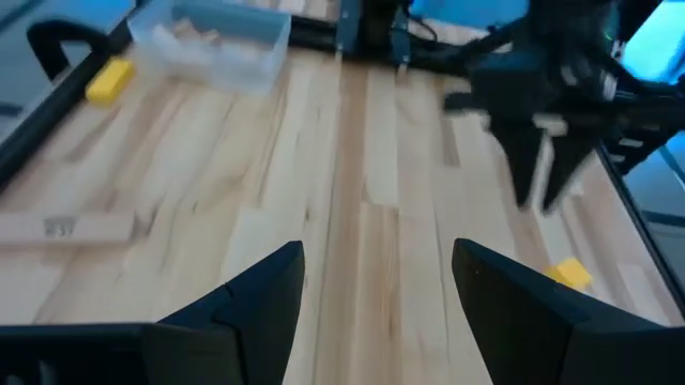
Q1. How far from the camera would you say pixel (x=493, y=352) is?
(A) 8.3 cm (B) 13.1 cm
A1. (A) 8.3 cm

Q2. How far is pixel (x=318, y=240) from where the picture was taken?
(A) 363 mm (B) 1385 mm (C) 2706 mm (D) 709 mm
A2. (A) 363 mm

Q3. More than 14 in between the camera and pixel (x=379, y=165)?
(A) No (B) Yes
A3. (B) Yes

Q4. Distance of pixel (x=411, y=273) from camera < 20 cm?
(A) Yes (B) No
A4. (B) No

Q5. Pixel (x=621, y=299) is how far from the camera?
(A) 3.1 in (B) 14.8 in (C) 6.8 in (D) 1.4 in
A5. (B) 14.8 in

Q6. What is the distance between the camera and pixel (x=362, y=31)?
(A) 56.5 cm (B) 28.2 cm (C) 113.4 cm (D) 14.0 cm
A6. (A) 56.5 cm

